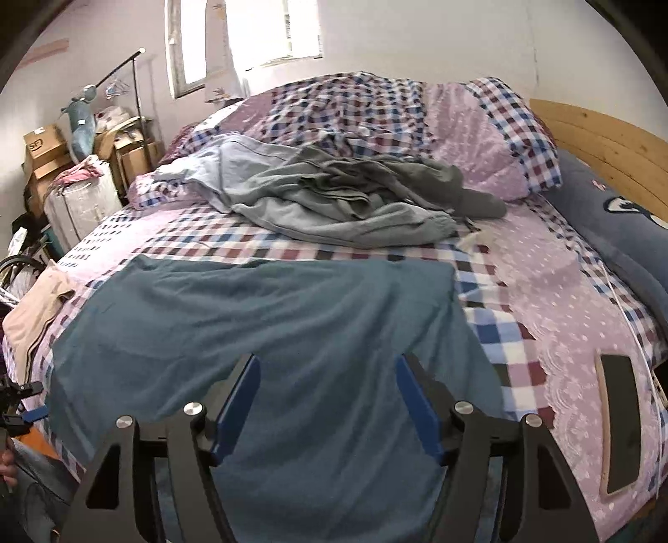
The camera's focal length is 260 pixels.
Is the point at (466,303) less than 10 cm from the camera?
No.
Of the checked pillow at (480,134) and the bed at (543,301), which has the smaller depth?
The bed.
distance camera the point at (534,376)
~0.171 m.
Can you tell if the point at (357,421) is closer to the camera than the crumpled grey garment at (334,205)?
Yes.
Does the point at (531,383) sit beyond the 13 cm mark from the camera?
Yes.
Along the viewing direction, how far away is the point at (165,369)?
~0.190 m.
